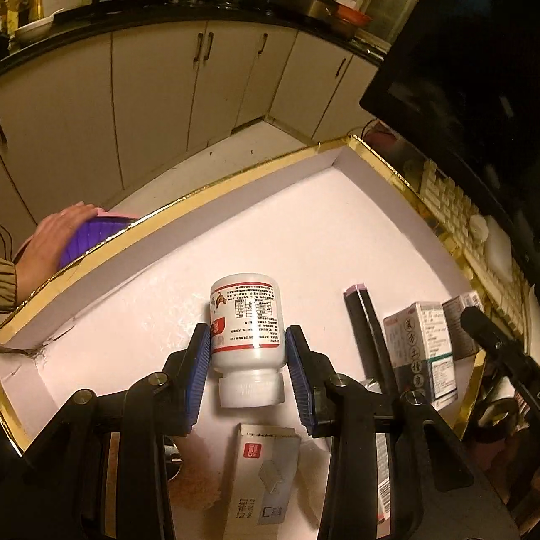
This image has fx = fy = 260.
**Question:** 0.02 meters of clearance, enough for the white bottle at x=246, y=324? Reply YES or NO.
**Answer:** NO.

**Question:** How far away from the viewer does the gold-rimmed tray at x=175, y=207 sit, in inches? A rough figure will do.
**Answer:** Around 5 inches.

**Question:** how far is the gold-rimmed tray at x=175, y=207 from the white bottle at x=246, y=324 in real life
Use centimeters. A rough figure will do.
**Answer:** 7 centimeters or so.

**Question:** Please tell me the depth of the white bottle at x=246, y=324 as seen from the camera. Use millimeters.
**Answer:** It's roughly 109 millimeters from the lens.

